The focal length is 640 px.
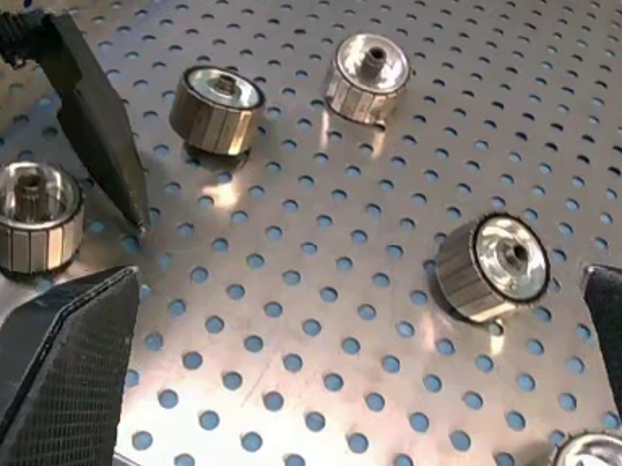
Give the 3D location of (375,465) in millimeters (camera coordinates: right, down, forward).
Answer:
(20, 74, 205)

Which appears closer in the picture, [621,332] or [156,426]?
[621,332]

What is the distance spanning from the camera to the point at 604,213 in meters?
0.286

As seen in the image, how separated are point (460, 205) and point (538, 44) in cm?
13.5

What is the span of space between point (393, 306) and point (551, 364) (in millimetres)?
61

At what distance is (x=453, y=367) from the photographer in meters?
0.230

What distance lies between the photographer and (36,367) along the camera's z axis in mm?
68

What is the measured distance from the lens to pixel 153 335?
0.218 metres

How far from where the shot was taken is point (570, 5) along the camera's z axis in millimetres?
381

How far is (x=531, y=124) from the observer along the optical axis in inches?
12.33

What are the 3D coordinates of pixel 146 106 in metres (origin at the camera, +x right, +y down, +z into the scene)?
(-0.074, -0.057, 0.282)

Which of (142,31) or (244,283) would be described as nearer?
(244,283)

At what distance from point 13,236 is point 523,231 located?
18.0 cm

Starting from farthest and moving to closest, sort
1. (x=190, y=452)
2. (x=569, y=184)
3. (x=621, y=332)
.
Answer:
(x=569, y=184), (x=190, y=452), (x=621, y=332)

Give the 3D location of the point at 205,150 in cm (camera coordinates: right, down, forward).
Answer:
(-4.4, -3.4, 26.2)

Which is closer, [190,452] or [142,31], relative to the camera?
[190,452]

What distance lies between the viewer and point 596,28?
371mm

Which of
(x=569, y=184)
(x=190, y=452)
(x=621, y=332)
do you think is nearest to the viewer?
(x=621, y=332)

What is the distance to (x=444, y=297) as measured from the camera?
9.72 inches

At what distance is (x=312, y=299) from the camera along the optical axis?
237 millimetres

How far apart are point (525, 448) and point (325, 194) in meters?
0.122

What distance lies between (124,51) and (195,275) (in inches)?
5.10

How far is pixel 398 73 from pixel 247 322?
0.132 meters
